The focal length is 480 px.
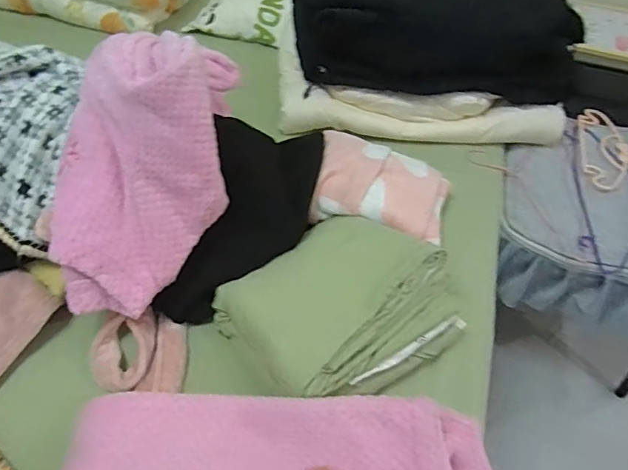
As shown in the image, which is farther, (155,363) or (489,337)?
(489,337)

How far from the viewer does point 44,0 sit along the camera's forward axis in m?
1.144

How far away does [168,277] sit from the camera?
0.620m

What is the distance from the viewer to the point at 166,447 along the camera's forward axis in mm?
510

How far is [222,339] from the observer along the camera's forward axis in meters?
0.668

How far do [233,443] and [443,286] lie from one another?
33.7 centimetres

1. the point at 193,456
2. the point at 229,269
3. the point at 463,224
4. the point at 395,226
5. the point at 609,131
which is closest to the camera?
the point at 193,456

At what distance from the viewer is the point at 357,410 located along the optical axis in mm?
552

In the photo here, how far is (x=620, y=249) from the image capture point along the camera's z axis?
86.6 cm

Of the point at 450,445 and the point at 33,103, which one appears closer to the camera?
the point at 450,445

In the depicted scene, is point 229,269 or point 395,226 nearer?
point 229,269

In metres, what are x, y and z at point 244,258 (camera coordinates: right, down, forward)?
(-0.102, 0.033, 0.679)

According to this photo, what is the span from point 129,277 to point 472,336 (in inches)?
18.98

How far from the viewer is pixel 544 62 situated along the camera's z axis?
0.933 meters

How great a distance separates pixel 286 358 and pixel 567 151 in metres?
0.751

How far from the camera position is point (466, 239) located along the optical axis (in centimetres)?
83.0

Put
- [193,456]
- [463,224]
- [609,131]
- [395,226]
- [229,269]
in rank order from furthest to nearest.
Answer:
[609,131] > [463,224] > [395,226] > [229,269] > [193,456]

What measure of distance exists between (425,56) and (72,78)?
2.138 feet

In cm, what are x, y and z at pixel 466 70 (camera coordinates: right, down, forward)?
(29.8, -32.6, 95.3)

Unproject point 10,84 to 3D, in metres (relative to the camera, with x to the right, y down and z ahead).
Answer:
(-0.446, -0.220, 0.644)

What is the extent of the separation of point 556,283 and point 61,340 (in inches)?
32.33

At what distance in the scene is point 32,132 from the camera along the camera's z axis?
62.8 centimetres

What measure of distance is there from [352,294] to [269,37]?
2.595ft
